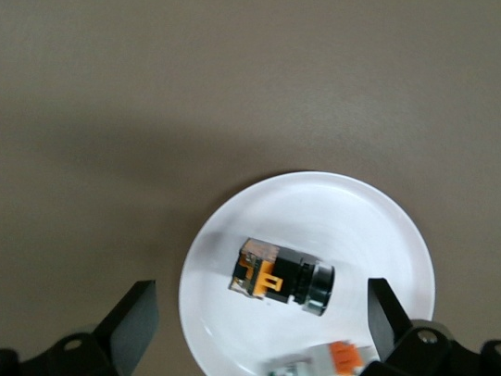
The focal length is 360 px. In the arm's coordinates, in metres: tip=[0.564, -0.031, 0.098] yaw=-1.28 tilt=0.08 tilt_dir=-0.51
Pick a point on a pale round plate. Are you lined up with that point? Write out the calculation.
Pale round plate: pixel (357, 219)
Where the gripper would land: (261, 227)
Gap right in the image ≈ 0.071 m
Gap up in the image ≈ 0.004 m
Image right, in the arm's axes = (cos(yaw), sin(yaw)) = (cos(-1.28), sin(-1.28)) = (0.287, -0.958)
Image up, in the arm's axes = (-sin(yaw), cos(yaw)) = (0.958, 0.287)
Move = gap right × image right + gap up × image up = 0.071 × (0.287, -0.958) + 0.004 × (0.958, 0.287) = (0.024, -0.067) m
Target = tip + move = (0.564, -0.031) + (0.024, -0.067) = (0.588, -0.098) m
Length of the move = √(0.024² + (-0.067)²) = 0.071 m
Lined up (within 0.02 m)? 0.071 ≥ 0.02, so no
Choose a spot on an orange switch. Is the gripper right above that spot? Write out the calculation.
Orange switch: pixel (281, 277)
Where the gripper would land: (261, 227)
Gap right in the image ≈ 0.012 m
Gap up in the image ≈ -0.026 m
Image right, in the arm's axes = (cos(yaw), sin(yaw)) = (cos(-1.28), sin(-1.28)) = (0.287, -0.958)
Image up, in the arm's axes = (-sin(yaw), cos(yaw)) = (0.958, 0.287)
Move = gap right × image right + gap up × image up = 0.012 × (0.287, -0.958) + (-0.026) × (0.958, 0.287) = (-0.021, -0.019) m
Target = tip + move = (0.564, -0.031) + (-0.021, -0.019) = (0.543, -0.050) m
Length of the move = √((-0.021)² + (-0.019)²) = 0.028 m
Lined up (within 0.02 m)? 0.028 ≥ 0.02, so no
